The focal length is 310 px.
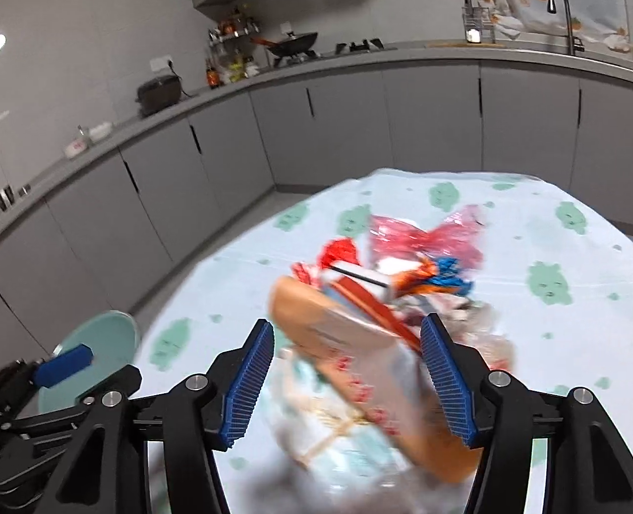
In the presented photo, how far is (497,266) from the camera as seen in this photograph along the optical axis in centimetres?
27.1

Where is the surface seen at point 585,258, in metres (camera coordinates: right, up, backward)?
(0.283, -0.004, -0.232)

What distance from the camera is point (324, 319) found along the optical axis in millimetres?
172

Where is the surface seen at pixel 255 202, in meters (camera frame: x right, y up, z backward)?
(-0.371, 0.325, -1.796)

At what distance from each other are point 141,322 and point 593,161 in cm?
210.0

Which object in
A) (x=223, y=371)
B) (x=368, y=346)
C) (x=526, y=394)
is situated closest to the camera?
(x=526, y=394)

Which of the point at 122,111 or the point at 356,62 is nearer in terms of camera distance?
the point at 356,62

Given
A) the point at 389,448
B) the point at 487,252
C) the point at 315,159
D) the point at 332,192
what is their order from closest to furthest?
1. the point at 389,448
2. the point at 487,252
3. the point at 332,192
4. the point at 315,159

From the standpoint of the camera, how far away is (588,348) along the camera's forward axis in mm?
165

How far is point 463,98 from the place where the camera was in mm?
1005

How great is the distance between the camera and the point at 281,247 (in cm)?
37.6

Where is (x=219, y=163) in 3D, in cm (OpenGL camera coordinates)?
(-51.8, 48.6, -150.5)

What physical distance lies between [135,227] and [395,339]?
4.422 feet

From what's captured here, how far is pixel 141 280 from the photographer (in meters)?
1.256

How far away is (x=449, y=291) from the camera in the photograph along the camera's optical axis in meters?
0.246

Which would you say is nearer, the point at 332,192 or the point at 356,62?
the point at 332,192

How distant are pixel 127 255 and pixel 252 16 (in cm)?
183.6

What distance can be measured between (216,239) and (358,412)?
157.9 centimetres

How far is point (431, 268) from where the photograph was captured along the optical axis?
0.253m

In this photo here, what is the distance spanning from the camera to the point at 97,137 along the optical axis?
3.465ft

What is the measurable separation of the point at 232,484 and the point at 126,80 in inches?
79.66

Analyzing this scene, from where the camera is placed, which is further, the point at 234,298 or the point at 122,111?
the point at 122,111

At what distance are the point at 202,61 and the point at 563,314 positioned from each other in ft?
7.728
